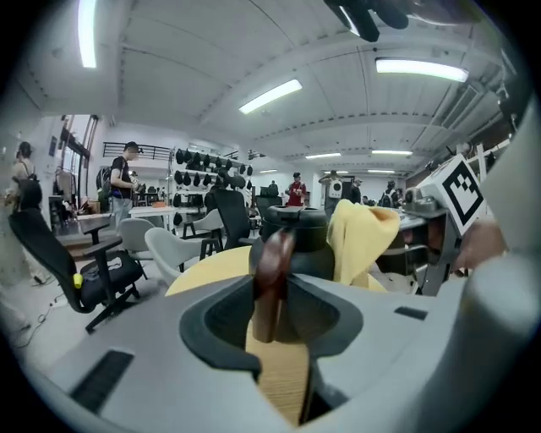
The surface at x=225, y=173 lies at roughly one hundred six centimetres from the camera.
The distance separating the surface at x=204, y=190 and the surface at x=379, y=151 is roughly four hundred seventy-six centimetres.
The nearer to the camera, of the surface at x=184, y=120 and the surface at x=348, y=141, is the surface at x=184, y=120.
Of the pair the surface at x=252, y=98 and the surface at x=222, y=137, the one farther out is the surface at x=222, y=137.
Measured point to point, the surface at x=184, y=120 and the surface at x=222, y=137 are one hundred fourteen centimetres apart.
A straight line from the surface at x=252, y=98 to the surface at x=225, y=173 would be two hundred eleven centimetres long.
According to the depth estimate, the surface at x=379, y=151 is two hundred eighty-four centimetres from the camera.
